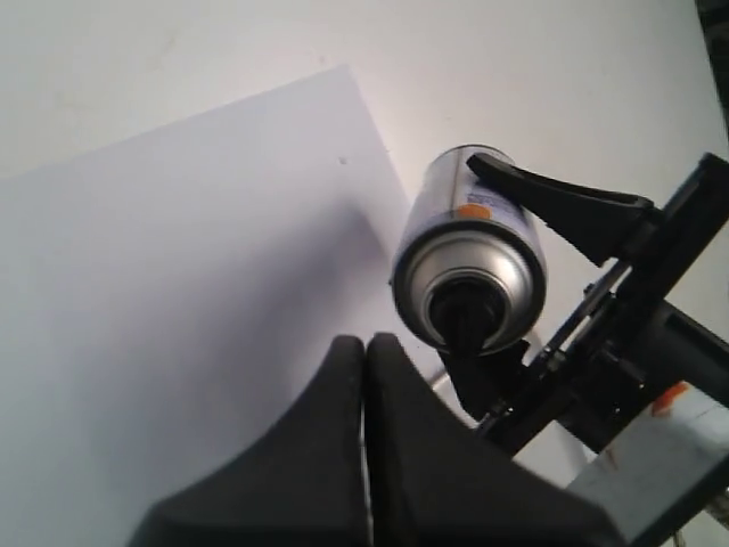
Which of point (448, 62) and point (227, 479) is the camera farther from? Point (448, 62).
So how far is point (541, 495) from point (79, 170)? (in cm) Approx. 25.3 centimetres.
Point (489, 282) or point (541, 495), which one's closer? Point (541, 495).
